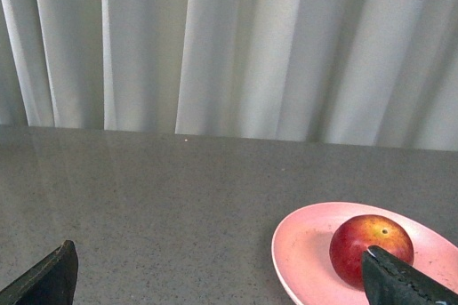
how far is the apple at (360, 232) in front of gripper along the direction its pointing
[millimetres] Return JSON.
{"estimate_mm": 213}
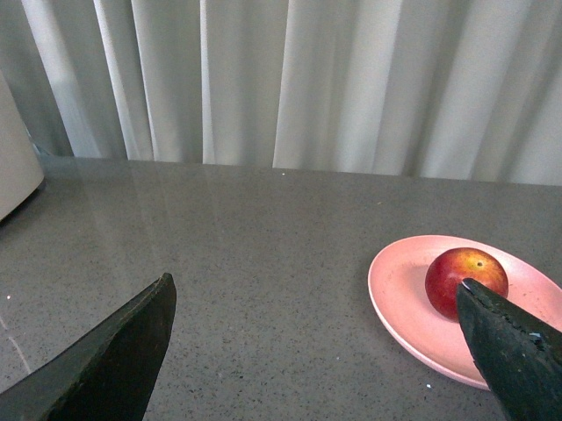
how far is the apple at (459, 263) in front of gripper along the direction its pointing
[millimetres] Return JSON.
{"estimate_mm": 212}
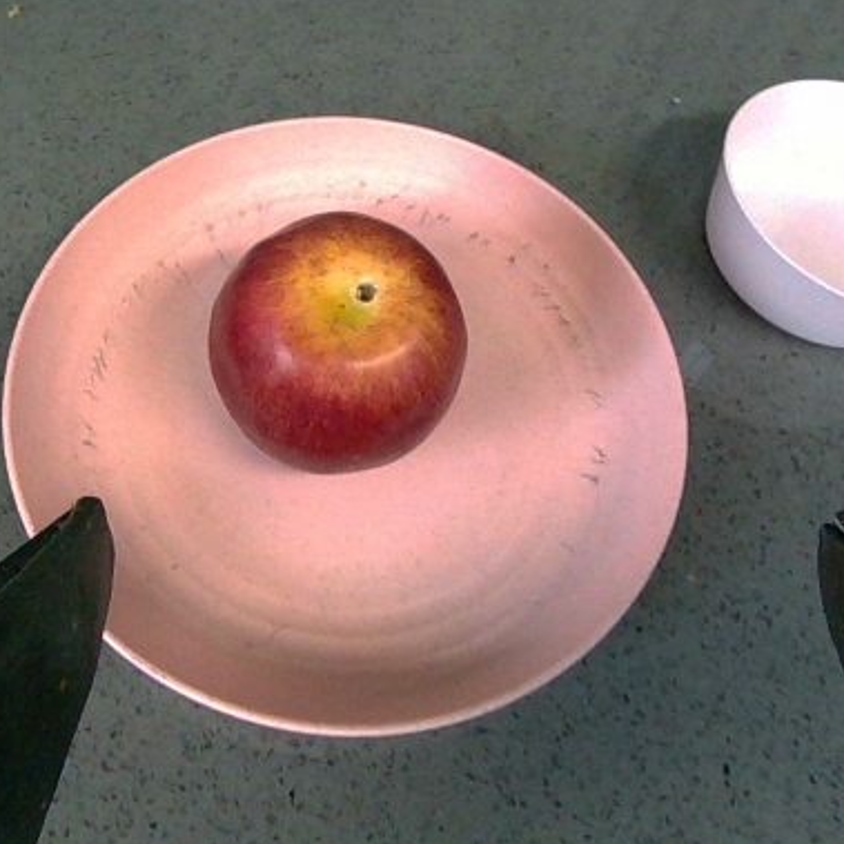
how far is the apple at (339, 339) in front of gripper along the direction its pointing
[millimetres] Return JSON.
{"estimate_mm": 134}
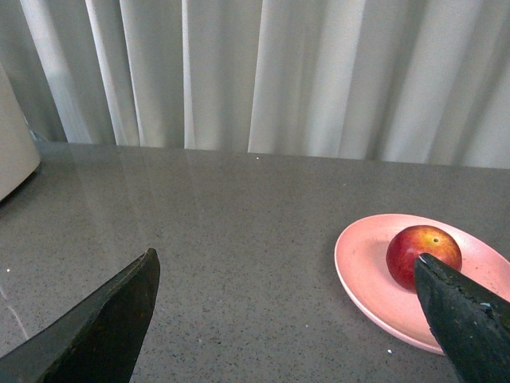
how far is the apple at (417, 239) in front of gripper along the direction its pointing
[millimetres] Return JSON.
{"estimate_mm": 212}
